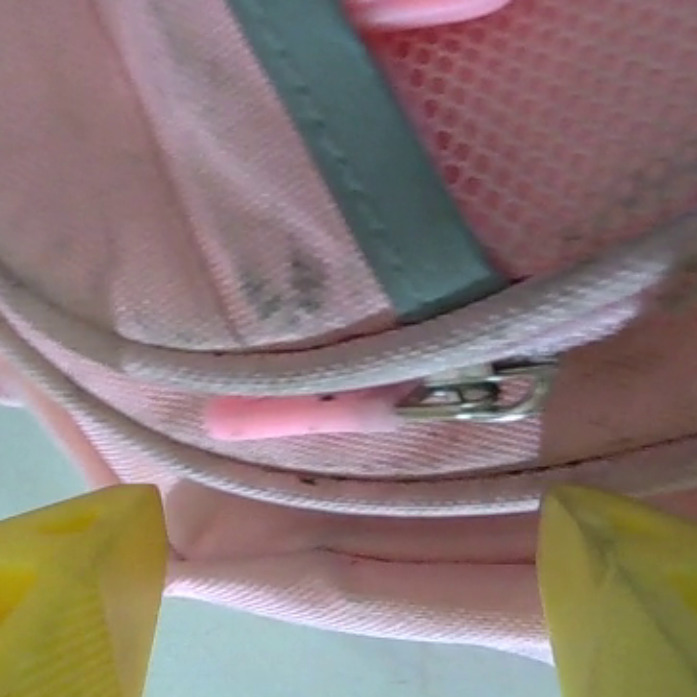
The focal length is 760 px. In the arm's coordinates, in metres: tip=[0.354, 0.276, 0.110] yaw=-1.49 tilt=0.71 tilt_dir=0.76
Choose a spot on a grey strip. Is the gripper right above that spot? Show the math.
Grey strip: at (415, 242)
Where the gripper would land: (374, 511)
Error right in the picture ≈ 0.016 m
Error up in the picture ≈ 0.033 m
Picture right, in the arm's axes = (cos(yaw), sin(yaw)) = (cos(-1.49), sin(-1.49)) = (0.081, -0.997)
Picture up, in the arm's axes = (-sin(yaw), cos(yaw)) = (0.997, 0.081)
Move = error right × picture right + error up × picture up = 0.016 × (0.081, -0.997) + 0.033 × (0.997, 0.081) = (0.034, -0.013) m
Target = tip + move = (0.354, 0.276) + (0.034, -0.013) = (0.388, 0.263) m
Length of the move = √(0.034² + (-0.013)²) = 0.036 m
Lined up (within 0.02 m)? 0.036 ≥ 0.02, so no
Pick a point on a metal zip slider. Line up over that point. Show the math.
Metal zip slider: at (502, 392)
Where the gripper would land: (374, 511)
Error right in the picture ≈ 0.019 m
Error up in the picture ≈ 0.017 m
Picture right, in the arm's axes = (cos(yaw), sin(yaw)) = (cos(-1.49), sin(-1.49)) = (0.081, -0.997)
Picture up, in the arm's axes = (-sin(yaw), cos(yaw)) = (0.997, 0.081)
Move = error right × picture right + error up × picture up = 0.019 × (0.081, -0.997) + 0.017 × (0.997, 0.081) = (0.018, -0.018) m
Target = tip + move = (0.354, 0.276) + (0.018, -0.018) = (0.372, 0.258) m
Length of the move = √(0.018² + (-0.018)²) = 0.025 m
Lined up before the move (within 0.02 m)? 0.025 ≥ 0.02, so no
